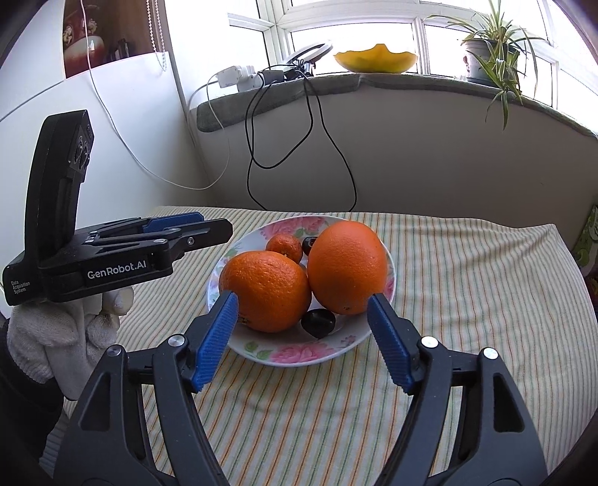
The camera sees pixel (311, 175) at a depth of 0.512 m.
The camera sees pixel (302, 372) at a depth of 0.162 m.
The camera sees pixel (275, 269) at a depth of 0.159 m.
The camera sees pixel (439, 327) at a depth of 0.165 m.
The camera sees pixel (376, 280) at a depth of 0.151 m.
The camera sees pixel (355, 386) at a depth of 0.144 m.
